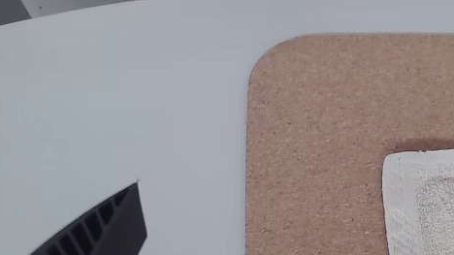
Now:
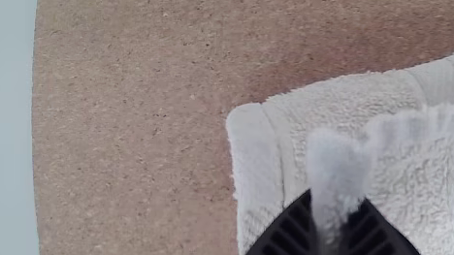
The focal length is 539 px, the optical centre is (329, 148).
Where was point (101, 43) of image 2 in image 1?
[311, 247]
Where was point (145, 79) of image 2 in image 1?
out of view
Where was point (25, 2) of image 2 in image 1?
[231, 195]
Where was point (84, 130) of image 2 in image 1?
out of view
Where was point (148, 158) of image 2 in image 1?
out of view
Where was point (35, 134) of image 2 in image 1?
out of view
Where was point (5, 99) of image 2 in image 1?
out of view
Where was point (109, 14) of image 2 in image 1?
[317, 224]
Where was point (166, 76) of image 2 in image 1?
out of view
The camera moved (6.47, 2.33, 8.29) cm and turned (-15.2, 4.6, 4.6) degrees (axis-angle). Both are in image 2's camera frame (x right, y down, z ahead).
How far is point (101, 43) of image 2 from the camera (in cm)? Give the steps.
Match in image 1: (311, 247)
Lens distortion: too large to triangulate
Depth by eye ≈ 20.3 cm
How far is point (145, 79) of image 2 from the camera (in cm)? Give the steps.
Match in image 1: out of view, so can't triangulate
Depth by eye ≈ 20.1 cm
